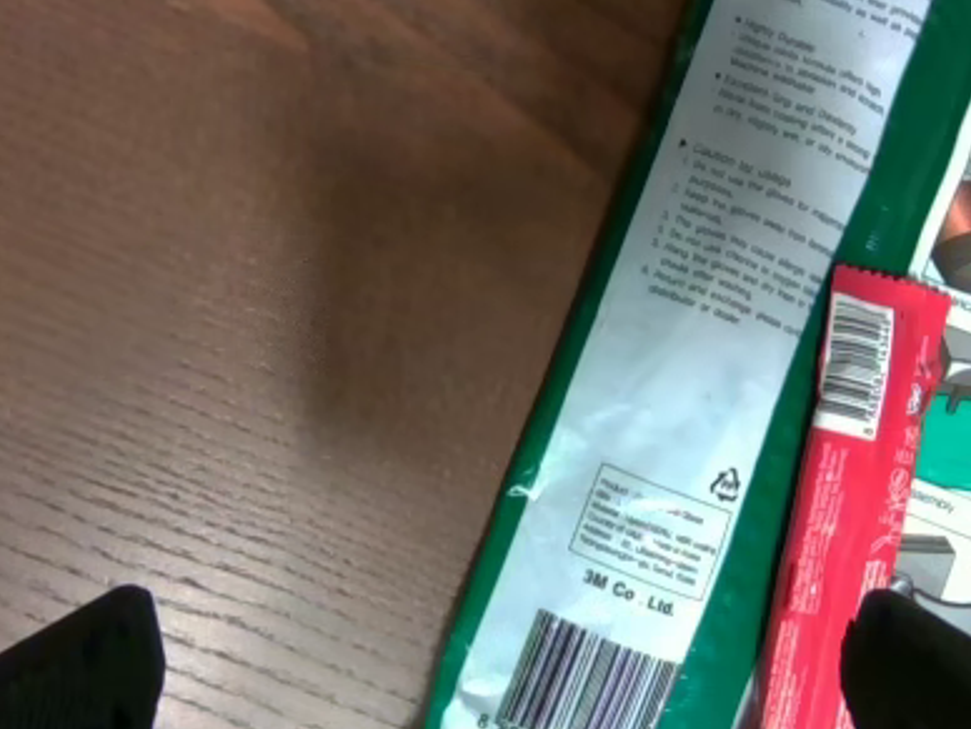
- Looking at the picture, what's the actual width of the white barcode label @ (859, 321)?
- 0.6 in.
